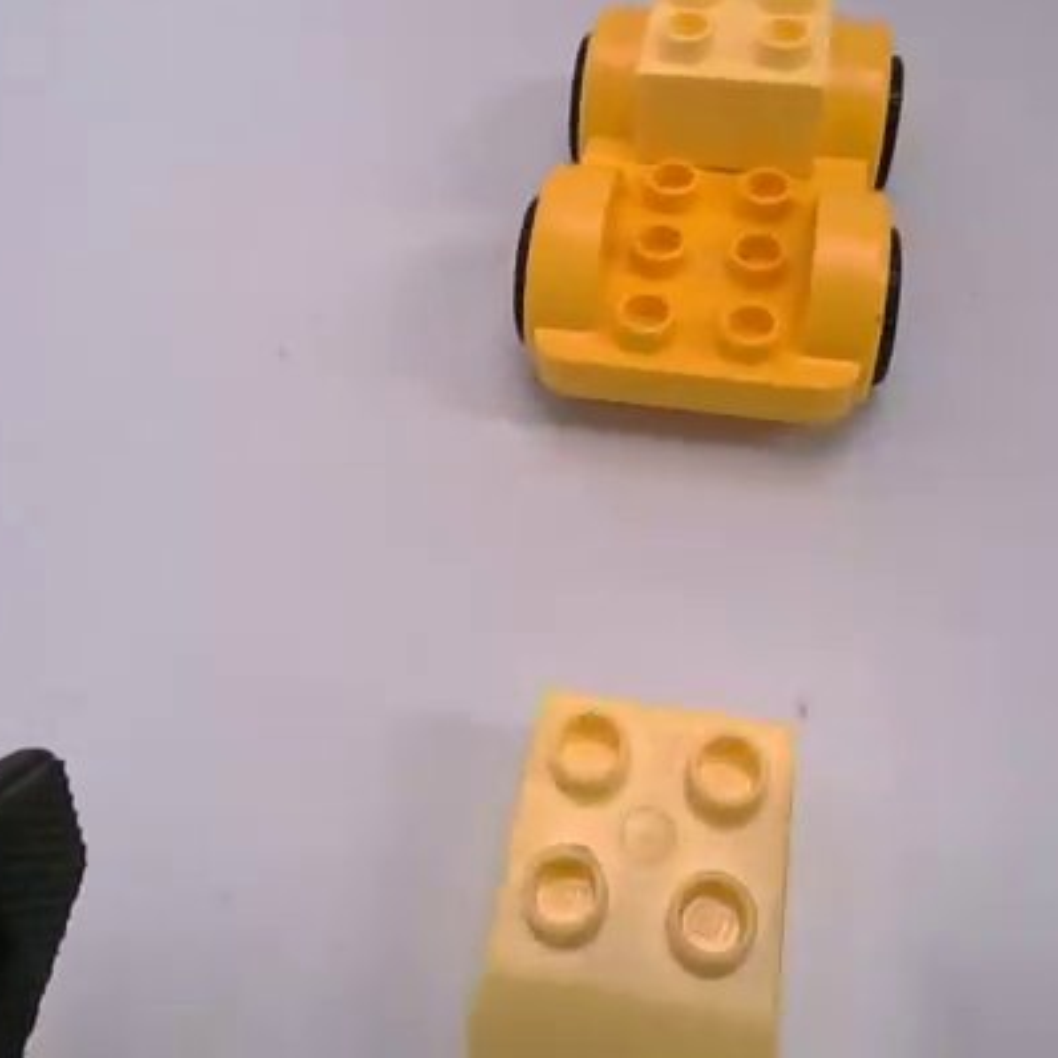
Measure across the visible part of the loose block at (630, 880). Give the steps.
True size: about 3.1 cm
Opposite edges: (506, 873), (785, 889)
Apparent size = sqrt((785 - 506)^2 + (889 - 873)^2) = 279 px
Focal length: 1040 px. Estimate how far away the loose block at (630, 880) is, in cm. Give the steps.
Depth = focal length * true size / apparent size = 1040 * 3.1 / 279 = 11.6 cm
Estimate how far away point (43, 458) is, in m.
0.178
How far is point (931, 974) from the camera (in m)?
0.127
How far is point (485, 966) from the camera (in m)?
0.113
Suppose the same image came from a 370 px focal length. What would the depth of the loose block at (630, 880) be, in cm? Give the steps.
Depth = focal length * true size / apparent size = 370 * 3.1 / 279 = 4.1 cm
